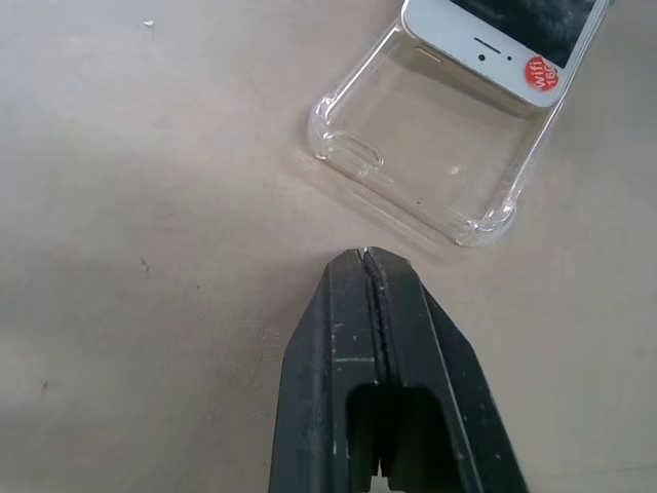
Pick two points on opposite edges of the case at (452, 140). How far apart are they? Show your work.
Real size ≈ 6.2 cm
Edges: (336, 89), (529, 174)
Apparent size = sqrt((529 - 336)^2 + (174 - 89)^2) = 211 px
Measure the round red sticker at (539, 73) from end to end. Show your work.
Real size ≈ 1.1 cm
Edges: (527, 64), (555, 87)
Apparent size = sqrt((555 - 527)^2 + (87 - 64)^2) = 36 px
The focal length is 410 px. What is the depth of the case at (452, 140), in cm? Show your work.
Depth = focal length * real size / apparent size = 410 * 6.2 / 211 = 12.0 cm
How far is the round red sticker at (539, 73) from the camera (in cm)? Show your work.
Depth = focal length * real size / apparent size = 410 * 1.1 / 36 = 12.5 cm
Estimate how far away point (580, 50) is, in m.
0.124
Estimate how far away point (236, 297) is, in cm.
10.1
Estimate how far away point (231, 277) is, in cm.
10.3
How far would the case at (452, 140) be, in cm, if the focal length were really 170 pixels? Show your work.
Depth = focal length * real size / apparent size = 170 * 6.2 / 211 = 5.0 cm
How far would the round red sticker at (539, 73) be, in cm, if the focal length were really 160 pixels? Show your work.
Depth = focal length * real size / apparent size = 160 * 1.1 / 36 = 4.9 cm
